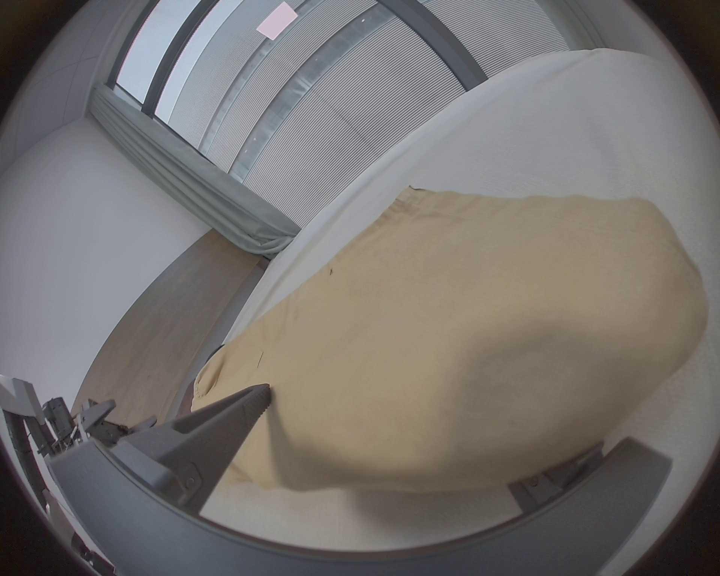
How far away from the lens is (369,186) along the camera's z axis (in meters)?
0.429

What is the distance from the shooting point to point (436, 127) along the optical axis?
0.367 metres

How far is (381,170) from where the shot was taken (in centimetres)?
46.8

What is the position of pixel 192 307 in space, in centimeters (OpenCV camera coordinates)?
(-82.4, 9.1, 77.9)

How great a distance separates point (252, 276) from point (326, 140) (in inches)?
34.63

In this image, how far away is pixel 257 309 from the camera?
51.2 cm

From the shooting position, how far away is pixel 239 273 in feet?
3.462

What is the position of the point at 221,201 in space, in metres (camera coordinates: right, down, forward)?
(-0.821, -0.522, 0.948)

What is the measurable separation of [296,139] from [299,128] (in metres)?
0.059

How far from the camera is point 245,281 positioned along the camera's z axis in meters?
1.063

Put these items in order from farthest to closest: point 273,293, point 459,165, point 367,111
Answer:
point 367,111 > point 273,293 > point 459,165

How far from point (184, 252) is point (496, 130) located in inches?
52.75

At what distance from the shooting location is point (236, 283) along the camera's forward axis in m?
1.009

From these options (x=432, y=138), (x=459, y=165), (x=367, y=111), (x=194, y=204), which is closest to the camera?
(x=459, y=165)

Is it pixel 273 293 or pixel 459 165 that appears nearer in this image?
pixel 459 165

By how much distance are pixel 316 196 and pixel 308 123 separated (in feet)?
1.296

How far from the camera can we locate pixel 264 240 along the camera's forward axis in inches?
44.32

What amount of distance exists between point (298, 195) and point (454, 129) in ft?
3.138

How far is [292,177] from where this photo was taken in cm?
96.3

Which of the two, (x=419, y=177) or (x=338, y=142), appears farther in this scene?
(x=338, y=142)

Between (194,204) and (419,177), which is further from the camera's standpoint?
(194,204)

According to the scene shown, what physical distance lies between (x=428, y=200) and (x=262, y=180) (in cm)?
115.5

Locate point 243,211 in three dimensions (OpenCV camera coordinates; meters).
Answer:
(-0.693, -0.461, 1.013)
